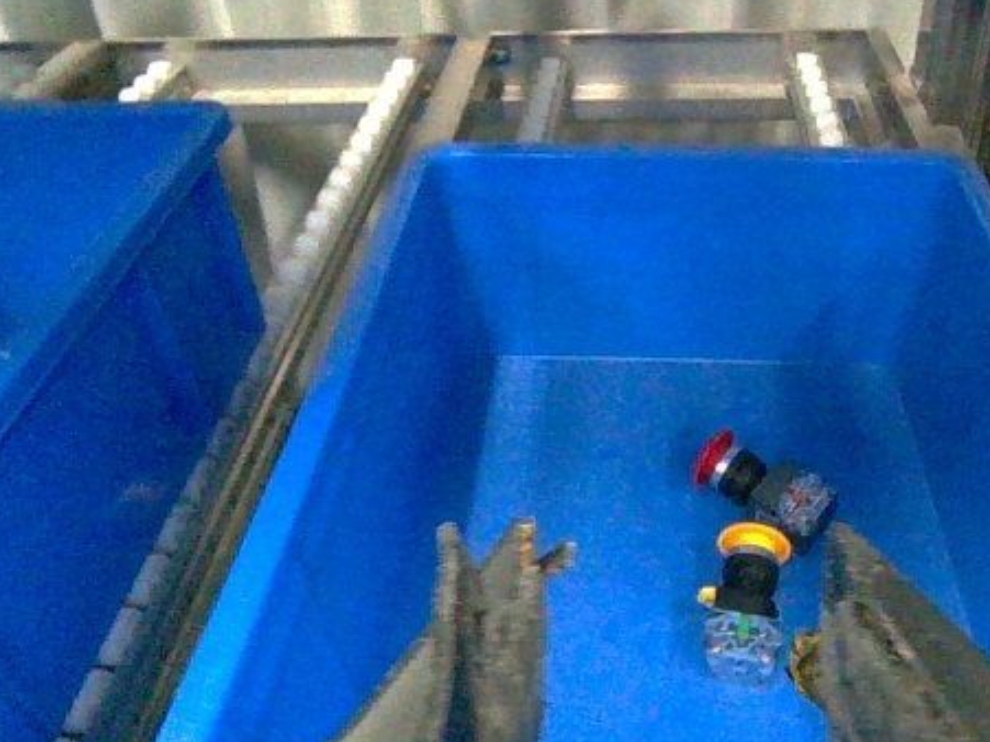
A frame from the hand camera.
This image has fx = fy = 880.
the 3d offset from hand to the yellow button at (751,554) in hand frame
I need it in millimetres. Positive means right and up and forward.
[67, -256, 274]
To grab the red button at (727,462), do I steer left or right?
right
Guess how far the red button at (727,462) is from the lens. I need it in millimetres.
523
